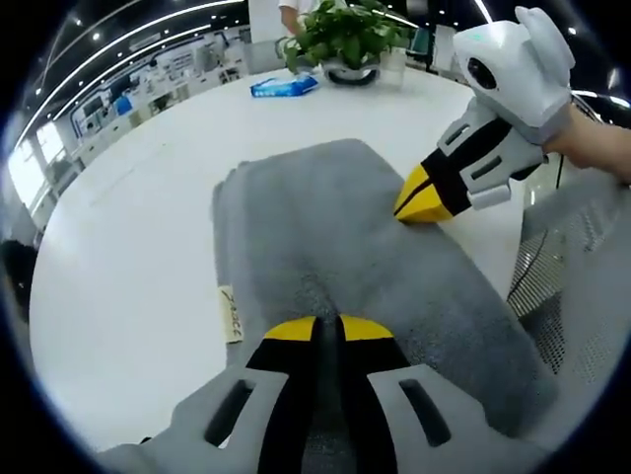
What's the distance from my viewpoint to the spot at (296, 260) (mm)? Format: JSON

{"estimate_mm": 147}

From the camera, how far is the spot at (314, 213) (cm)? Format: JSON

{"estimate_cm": 17.7}

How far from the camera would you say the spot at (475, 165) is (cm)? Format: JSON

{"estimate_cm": 11.2}

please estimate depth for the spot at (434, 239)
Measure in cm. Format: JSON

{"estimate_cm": 15.4}

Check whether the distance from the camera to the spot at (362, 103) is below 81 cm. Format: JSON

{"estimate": true}

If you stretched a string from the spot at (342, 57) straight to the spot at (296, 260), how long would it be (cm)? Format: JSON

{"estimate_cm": 54.6}

